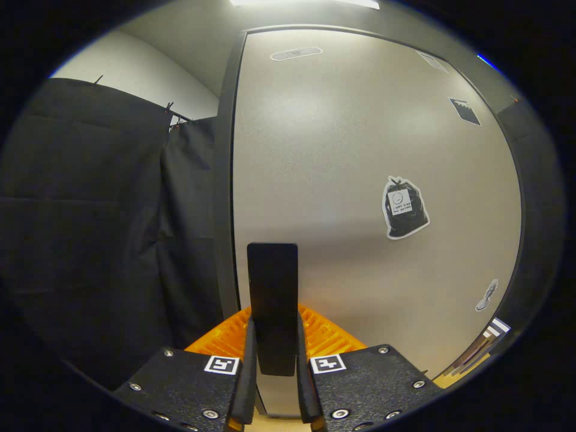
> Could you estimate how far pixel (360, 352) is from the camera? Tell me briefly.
The picture puts pixel (360, 352) at a depth of 6.7 cm.
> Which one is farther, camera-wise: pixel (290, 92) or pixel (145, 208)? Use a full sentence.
Measured from the camera, the farther of pixel (290, 92) and pixel (145, 208) is pixel (145, 208).
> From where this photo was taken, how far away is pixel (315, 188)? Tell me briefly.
Pixel (315, 188) lies at roughly 13.7 cm from the camera.
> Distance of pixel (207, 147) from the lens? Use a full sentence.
From the viewpoint of this photo, pixel (207, 147) is 39.4 cm away.
